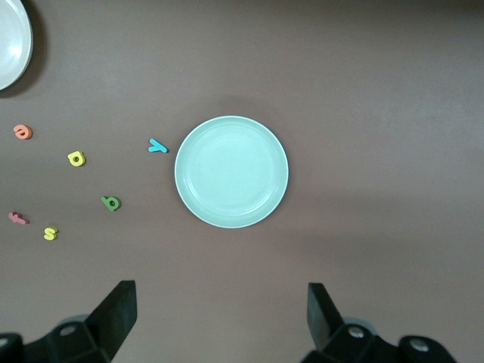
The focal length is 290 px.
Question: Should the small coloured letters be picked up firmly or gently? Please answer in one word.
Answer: Gently

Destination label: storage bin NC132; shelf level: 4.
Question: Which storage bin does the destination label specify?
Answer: The destination label specifies storage bin NC132.

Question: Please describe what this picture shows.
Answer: The picture shows a pale turquoise plate, several small colourful letter-shaped pieces and part of a white dish on a plain grey-brown surface, with dark gripper parts at the lower edge.

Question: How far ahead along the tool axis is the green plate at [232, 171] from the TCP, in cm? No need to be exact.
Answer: 37 centimeters

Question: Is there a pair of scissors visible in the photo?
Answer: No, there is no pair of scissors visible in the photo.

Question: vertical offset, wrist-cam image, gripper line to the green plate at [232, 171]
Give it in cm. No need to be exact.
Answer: up: 4 centimeters

